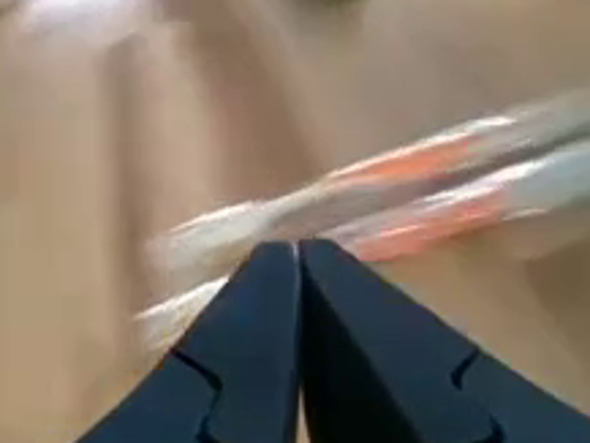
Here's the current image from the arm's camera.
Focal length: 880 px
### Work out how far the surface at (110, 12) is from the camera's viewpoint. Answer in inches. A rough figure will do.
Its depth is about 20 in.

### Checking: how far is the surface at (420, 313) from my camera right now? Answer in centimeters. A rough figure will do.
It's about 9 cm away.

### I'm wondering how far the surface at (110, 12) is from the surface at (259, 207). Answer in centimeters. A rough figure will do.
23 cm or so.

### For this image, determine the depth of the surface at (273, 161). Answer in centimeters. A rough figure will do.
It's about 36 cm away.

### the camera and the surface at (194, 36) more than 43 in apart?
no

